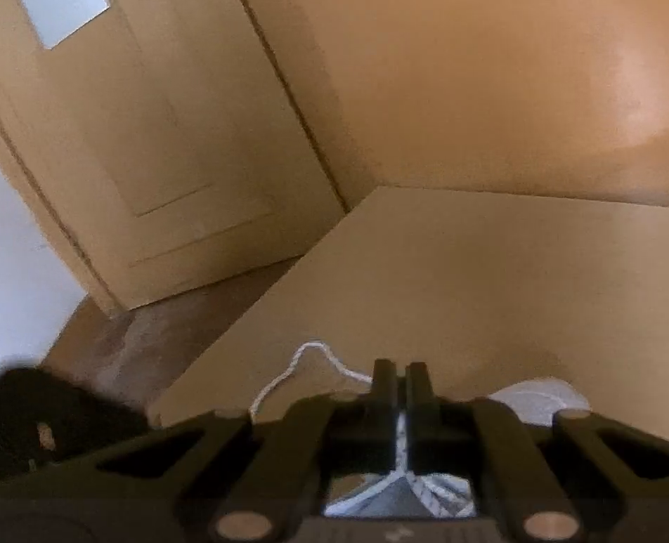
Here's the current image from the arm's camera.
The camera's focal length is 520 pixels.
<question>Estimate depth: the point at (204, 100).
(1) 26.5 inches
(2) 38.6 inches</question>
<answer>(2)</answer>
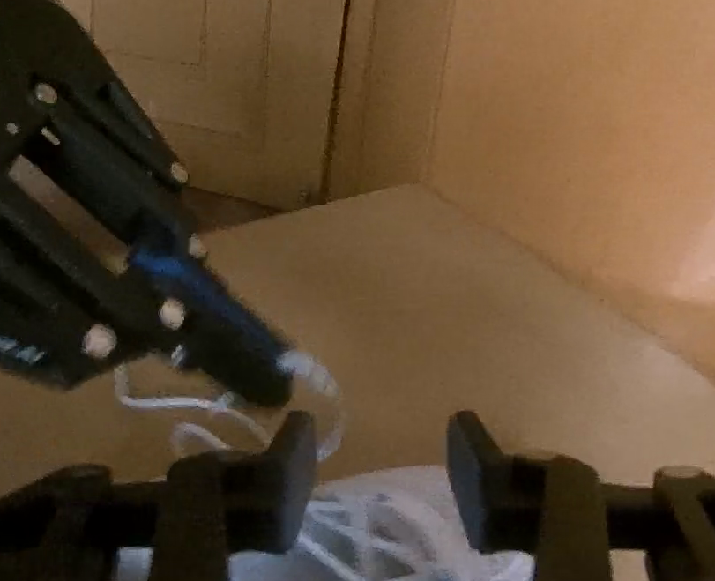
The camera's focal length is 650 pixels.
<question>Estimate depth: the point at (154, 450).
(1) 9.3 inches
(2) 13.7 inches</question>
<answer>(2)</answer>
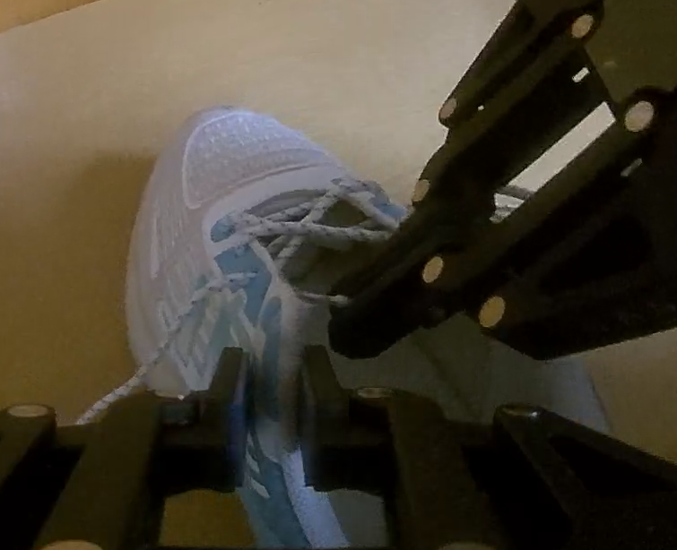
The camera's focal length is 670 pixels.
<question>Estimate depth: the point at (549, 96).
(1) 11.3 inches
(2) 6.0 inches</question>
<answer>(2)</answer>
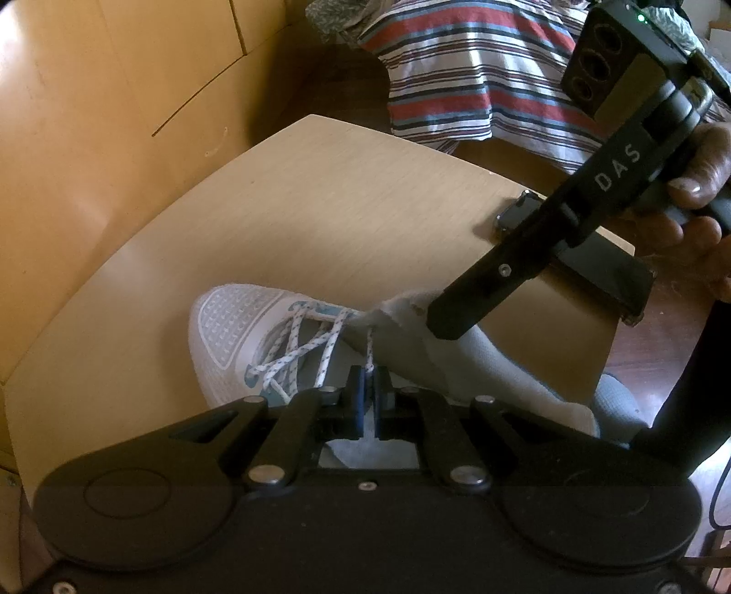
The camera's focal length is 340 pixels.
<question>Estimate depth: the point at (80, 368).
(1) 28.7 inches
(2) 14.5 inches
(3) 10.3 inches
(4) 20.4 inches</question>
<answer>(3)</answer>
